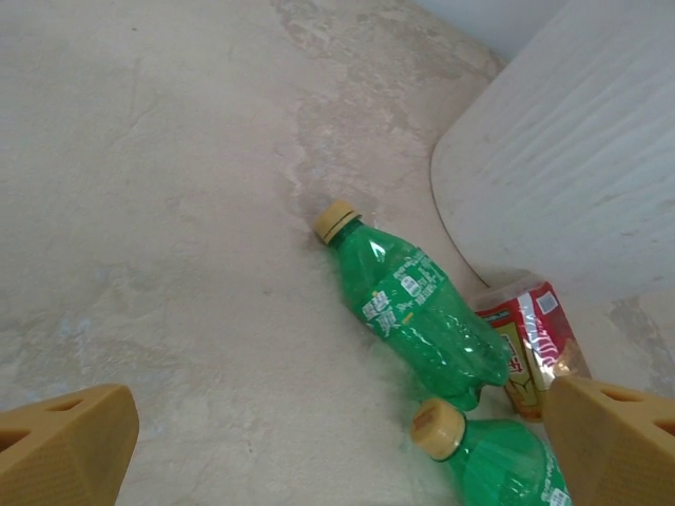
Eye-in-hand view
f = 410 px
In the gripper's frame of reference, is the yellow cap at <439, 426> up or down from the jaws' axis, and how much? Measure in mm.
117 millimeters down.
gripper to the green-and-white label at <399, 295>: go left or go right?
Right.
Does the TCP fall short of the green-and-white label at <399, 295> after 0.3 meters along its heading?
Nope.
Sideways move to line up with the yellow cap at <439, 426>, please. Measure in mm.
58 millimeters to the right.
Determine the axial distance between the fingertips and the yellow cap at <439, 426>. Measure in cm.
Approx. 9 centimeters.
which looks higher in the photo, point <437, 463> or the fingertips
The fingertips.
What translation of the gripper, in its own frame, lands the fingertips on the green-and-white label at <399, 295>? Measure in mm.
40 millimeters to the right, 68 millimeters down, 152 millimeters forward.
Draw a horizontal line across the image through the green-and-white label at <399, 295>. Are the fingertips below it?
Yep.
